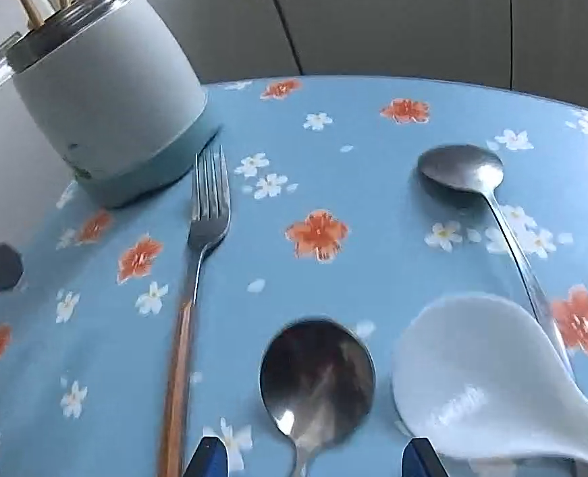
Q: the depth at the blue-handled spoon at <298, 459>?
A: Roughly 125 millimetres
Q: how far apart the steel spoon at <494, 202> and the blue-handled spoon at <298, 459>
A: Roughly 134 millimetres
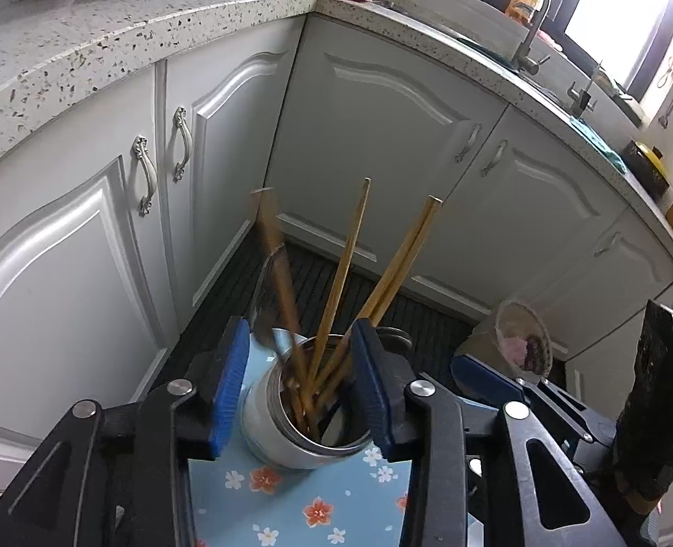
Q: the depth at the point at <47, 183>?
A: Roughly 164 millimetres
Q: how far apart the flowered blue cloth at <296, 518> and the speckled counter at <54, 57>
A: Roughly 404 millimetres
